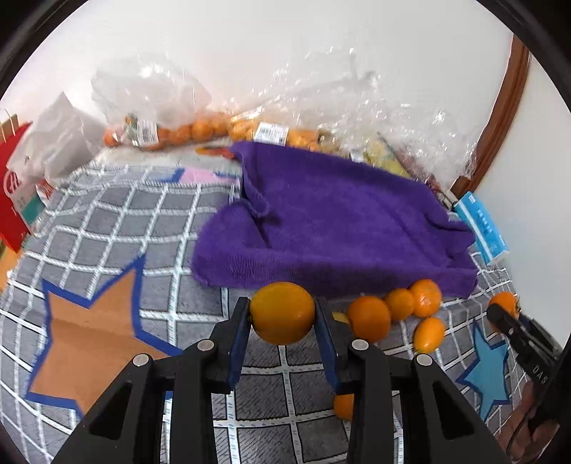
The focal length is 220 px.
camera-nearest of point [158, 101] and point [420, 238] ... Point [158, 101]
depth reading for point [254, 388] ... 12.6 centimeters
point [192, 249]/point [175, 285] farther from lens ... Point [192, 249]
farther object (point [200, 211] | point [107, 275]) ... Point [200, 211]
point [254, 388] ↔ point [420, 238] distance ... 29.7 centimeters
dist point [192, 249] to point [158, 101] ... 19.6 centimeters
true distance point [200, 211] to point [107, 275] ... 11.5 centimeters
